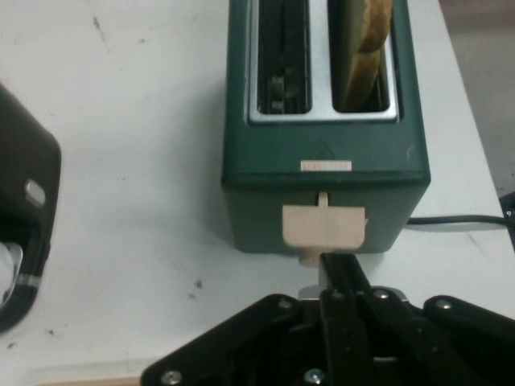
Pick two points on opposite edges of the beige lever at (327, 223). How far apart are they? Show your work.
True size ≈ 5.1 cm
Edge pixels: (282, 234), (364, 215)
Size in the image = √((364 − 282)² + (234 − 215)²) = 84 px
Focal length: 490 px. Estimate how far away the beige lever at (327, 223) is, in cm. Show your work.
Depth = focal length × true size / size in the image = 490 × 5.1 / 84 = 29.8 cm
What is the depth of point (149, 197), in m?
0.472
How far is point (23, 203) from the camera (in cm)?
40.8
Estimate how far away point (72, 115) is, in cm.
51.3
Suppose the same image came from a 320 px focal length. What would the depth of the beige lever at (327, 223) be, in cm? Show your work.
Depth = focal length × true size / size in the image = 320 × 5.1 / 84 = 19.4 cm
